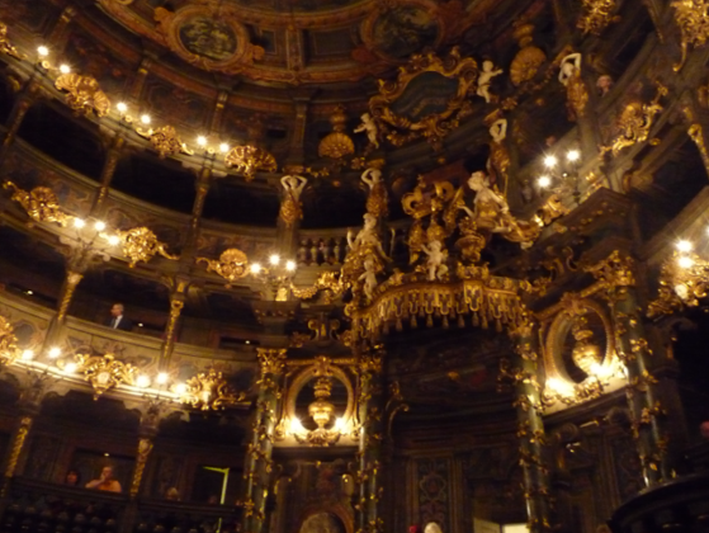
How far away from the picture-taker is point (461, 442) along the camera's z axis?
1303cm

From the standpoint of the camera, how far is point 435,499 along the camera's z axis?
12.7 meters

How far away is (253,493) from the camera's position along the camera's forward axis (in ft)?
41.5

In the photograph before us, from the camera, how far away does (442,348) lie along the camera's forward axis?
42.6 feet

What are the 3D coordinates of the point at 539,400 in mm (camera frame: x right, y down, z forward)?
(3343, 2412, 11665)

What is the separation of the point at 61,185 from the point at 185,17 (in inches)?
250

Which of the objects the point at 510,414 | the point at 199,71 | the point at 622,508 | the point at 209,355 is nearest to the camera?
the point at 622,508

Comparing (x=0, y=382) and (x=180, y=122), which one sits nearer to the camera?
(x=0, y=382)

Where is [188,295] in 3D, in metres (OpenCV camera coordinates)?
(-4.20, 0.72, 15.97)

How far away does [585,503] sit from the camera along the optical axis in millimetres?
11000

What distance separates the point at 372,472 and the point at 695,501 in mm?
8168

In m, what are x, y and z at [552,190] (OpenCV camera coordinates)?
(4.08, -1.56, 13.15)

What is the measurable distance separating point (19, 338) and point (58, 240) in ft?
7.76

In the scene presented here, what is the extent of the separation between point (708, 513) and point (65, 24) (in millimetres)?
17186

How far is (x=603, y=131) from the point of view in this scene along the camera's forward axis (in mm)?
12698

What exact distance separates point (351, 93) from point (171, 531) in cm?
1264

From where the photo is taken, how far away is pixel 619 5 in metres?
13.0

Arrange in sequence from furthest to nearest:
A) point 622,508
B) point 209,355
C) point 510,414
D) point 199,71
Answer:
point 199,71 → point 209,355 → point 510,414 → point 622,508

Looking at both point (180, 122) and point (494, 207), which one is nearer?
point (494, 207)

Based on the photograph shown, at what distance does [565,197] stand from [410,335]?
420 centimetres

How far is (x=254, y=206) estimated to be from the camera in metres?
18.9

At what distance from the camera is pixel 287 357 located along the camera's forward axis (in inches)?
564
